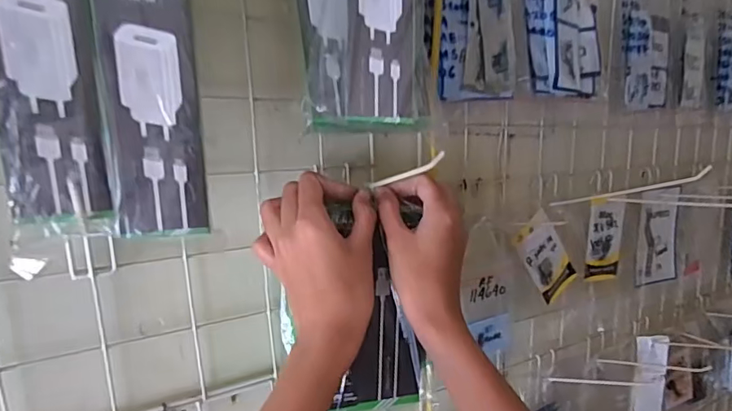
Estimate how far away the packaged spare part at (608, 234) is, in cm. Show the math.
Opposite edges: (609, 199), (599, 280)
Real size ~ 10.9 cm
Apparent size = sqrt((609 - 599)**2 + (280 - 199)**2) = 82 px
Focal length ~ 510 px
Distance = focal length * real size / apparent size = 510 * 10.9 / 82 = 67.8 cm
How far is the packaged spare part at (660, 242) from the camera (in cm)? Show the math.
Opposite edges: (660, 189), (655, 283)
Real size ~ 13.6 cm
Apparent size = sqrt((660 - 655)**2 + (283 - 189)**2) = 94 px
Distance = focal length * real size / apparent size = 510 * 13.6 / 94 = 73.8 cm
